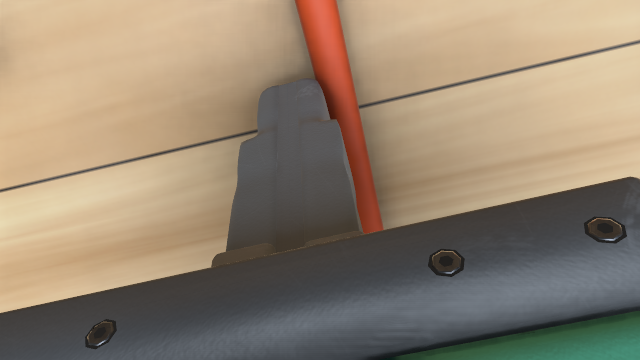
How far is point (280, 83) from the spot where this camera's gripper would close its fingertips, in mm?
11

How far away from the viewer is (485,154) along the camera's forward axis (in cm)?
17.7

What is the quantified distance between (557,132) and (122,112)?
162mm

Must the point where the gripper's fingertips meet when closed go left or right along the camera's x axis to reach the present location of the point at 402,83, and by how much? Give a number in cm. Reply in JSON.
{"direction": "right", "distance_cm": 3.7}

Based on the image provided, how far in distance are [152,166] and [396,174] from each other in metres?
0.096

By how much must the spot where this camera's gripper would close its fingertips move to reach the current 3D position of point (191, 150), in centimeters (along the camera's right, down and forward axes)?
(-4.0, 1.3, 1.8)

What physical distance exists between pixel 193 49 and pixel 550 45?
11.9cm

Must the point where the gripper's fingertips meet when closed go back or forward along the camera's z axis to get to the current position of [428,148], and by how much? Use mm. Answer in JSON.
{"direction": "forward", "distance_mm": 23}

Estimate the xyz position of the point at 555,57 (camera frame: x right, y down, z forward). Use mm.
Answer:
(81, -42, 153)

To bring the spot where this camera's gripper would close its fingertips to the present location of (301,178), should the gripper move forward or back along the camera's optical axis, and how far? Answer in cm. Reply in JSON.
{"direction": "back", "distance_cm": 4.8}

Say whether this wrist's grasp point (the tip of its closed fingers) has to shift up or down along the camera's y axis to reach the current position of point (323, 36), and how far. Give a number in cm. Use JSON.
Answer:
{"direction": "up", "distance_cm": 1.8}

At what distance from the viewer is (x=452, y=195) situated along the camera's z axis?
7.45 inches

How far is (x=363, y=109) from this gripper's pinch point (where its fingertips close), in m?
0.026

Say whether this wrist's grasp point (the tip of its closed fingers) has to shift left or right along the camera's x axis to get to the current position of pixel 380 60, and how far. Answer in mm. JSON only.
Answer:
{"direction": "right", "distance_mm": 29}

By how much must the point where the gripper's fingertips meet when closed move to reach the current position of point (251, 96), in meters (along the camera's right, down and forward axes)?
(-0.016, -0.005, 0.005)

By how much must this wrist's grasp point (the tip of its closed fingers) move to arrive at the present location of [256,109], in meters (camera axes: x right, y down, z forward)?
(-0.015, -0.001, 0.009)

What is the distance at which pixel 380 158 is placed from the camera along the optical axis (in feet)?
0.575

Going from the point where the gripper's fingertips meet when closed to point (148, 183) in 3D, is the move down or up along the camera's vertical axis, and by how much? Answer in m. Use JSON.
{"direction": "down", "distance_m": 0.026}

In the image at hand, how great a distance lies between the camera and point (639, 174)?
18.8 cm

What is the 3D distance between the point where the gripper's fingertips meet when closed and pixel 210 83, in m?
0.031
